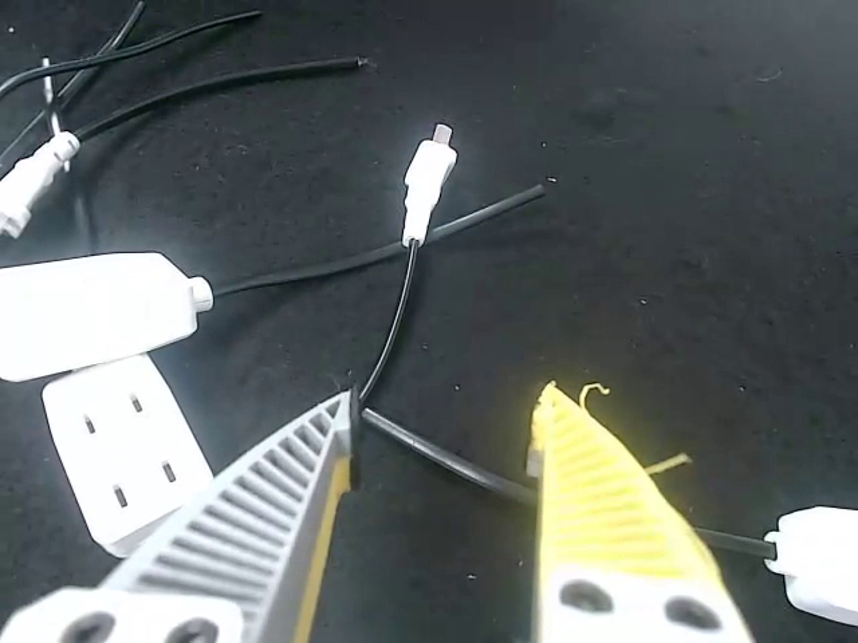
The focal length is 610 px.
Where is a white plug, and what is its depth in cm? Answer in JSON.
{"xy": [433, 161], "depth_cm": 23.0}
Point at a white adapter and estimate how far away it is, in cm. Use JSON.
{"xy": [129, 452], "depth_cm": 15.5}
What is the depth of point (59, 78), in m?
0.233
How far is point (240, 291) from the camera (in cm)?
20.4
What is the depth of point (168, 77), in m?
0.250
